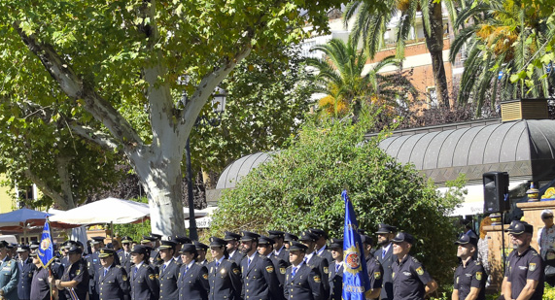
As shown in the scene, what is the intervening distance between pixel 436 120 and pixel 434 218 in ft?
86.2

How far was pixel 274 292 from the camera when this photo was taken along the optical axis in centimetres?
1238

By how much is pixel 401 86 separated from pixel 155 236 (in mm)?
34339

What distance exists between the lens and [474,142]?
2644 cm

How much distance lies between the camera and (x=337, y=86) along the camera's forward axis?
150ft

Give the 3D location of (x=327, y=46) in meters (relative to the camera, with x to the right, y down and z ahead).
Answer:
(2.20, -4.63, 45.59)

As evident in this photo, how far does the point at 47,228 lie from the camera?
1590cm

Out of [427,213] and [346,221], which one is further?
[427,213]

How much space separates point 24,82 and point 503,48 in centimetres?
2370

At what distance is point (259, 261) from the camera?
40.9 ft

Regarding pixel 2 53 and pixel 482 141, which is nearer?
pixel 2 53

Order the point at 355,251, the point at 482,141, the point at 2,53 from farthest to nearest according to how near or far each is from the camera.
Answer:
the point at 482,141 > the point at 2,53 > the point at 355,251

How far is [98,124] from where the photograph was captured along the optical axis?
2269 cm

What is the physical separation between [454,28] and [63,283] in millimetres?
26216

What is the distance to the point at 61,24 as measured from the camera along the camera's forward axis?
1595 cm

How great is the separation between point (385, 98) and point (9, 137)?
26.8 metres

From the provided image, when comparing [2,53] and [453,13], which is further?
[453,13]

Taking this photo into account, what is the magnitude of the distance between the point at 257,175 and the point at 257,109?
2004cm

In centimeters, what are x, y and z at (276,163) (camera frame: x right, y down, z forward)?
(-2, 23, 1749)

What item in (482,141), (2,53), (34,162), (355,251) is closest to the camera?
(355,251)

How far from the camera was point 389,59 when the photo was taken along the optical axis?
43347mm

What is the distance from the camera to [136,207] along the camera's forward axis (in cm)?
2475

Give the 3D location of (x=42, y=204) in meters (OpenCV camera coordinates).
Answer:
(-9.59, 2.22, 41.37)
